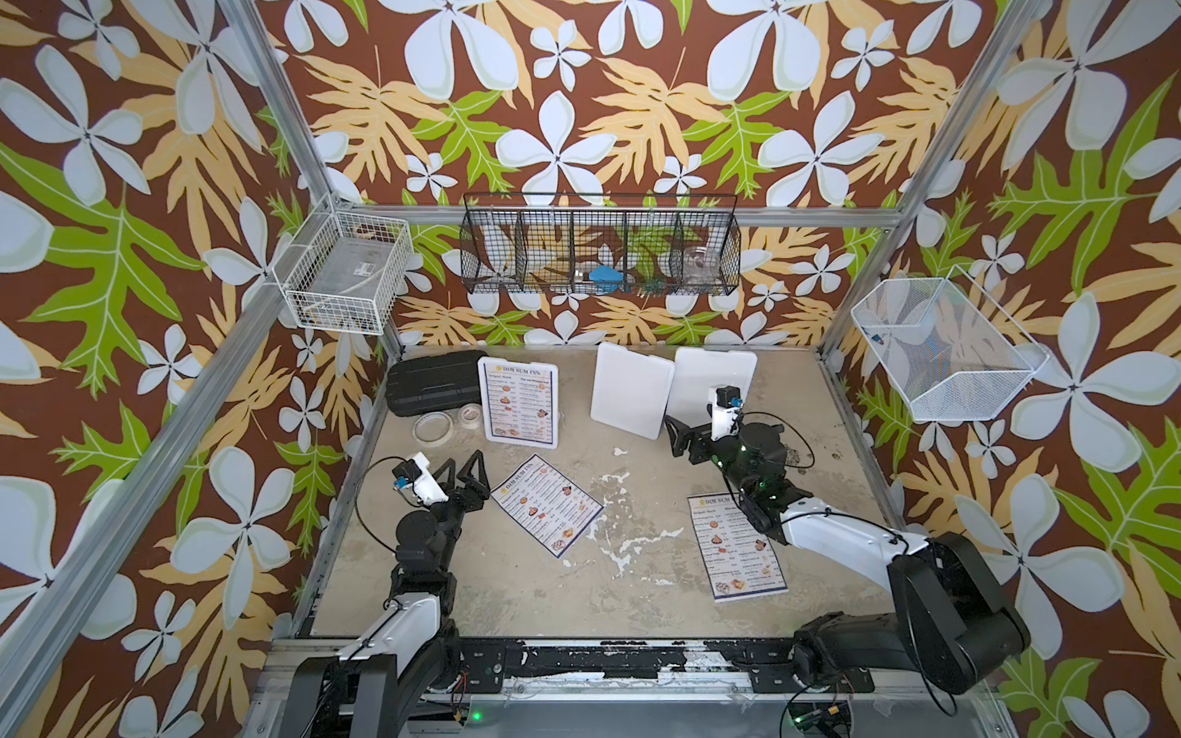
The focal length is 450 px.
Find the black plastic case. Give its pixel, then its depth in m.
(417, 385), 1.068 m
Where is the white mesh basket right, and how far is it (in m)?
(948, 351), 0.841 m
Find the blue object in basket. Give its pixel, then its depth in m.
(606, 278), 0.958 m
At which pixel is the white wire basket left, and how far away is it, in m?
(343, 271), 0.863 m
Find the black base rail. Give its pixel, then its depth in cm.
(478, 666), 75.1 cm
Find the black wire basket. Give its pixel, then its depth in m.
(540, 242), 1.011 m
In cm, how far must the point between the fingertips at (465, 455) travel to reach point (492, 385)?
18.3
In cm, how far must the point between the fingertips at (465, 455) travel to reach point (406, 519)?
19.5
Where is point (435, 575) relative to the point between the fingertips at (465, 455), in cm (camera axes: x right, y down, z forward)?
-0.1, 15.6, -16.1
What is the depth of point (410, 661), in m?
0.546
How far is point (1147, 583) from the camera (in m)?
0.533
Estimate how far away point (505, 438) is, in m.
1.029
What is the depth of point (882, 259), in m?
1.025
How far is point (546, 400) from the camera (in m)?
0.956
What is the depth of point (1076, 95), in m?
0.622
